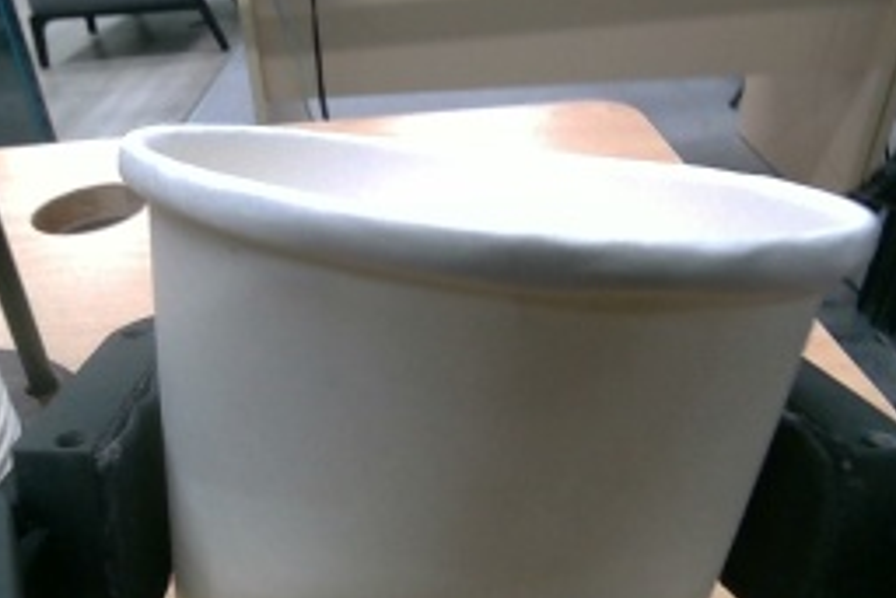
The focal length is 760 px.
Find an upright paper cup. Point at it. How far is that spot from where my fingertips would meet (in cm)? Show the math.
Where the fingertips would meet: pixel (429, 365), depth: about 11.2 cm
Upright paper cup: pixel (470, 466), depth: about 5.4 cm
Ahead = object depth - fingertip depth = 5.4 - 11.2 = -5.8 cm
Right of the fingertips: about -0.2 cm
Down from the fingertips: about 0.4 cm
Total distance = sqrt(ahead^2 + right^2 + down^2) = sqrt((-5.8)^2 + (-0.2)^2 + 0.4^2) = 5.8 cm
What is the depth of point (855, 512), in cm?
6.7
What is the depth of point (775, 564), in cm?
7.5
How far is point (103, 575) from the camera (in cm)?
6.9
